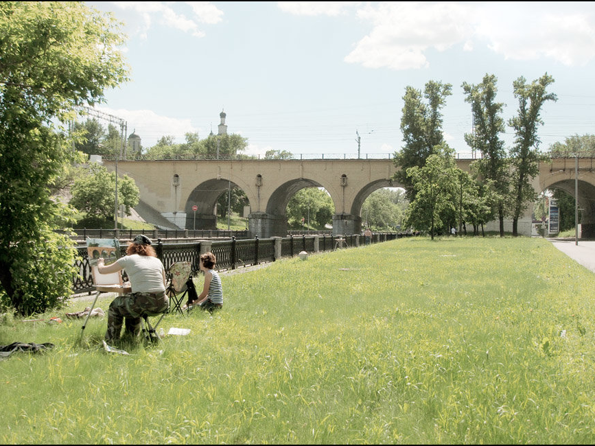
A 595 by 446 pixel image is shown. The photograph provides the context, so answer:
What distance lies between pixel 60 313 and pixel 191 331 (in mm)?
2594

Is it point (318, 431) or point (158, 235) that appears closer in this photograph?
point (318, 431)

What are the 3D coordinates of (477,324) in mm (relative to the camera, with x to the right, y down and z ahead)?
(2451, 1384, 6626)

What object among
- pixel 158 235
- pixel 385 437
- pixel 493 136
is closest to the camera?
pixel 385 437

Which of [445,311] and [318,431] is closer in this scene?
[318,431]

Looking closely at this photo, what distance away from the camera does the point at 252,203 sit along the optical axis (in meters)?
63.0

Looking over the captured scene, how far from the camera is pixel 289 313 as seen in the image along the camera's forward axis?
7.64 m

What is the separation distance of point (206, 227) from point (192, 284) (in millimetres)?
63891

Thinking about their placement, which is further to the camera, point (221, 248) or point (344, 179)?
point (344, 179)

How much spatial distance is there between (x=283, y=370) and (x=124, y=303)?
6.87 ft

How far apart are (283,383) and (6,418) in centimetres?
219

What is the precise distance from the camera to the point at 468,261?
59.3ft

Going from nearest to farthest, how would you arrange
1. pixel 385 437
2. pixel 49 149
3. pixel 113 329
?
pixel 385 437, pixel 113 329, pixel 49 149

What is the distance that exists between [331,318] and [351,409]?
11.5ft

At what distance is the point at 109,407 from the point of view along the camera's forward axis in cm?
384

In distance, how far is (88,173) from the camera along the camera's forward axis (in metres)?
52.3

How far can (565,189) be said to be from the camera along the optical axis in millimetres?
60555

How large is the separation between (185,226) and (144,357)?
199 ft

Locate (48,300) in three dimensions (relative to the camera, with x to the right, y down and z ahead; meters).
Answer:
(-4.01, 1.25, 7.82)

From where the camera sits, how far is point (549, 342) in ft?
17.9

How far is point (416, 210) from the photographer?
42.3m

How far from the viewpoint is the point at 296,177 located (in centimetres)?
6150

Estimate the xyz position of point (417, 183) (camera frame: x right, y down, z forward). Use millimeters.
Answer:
(10313, -3388, 41880)
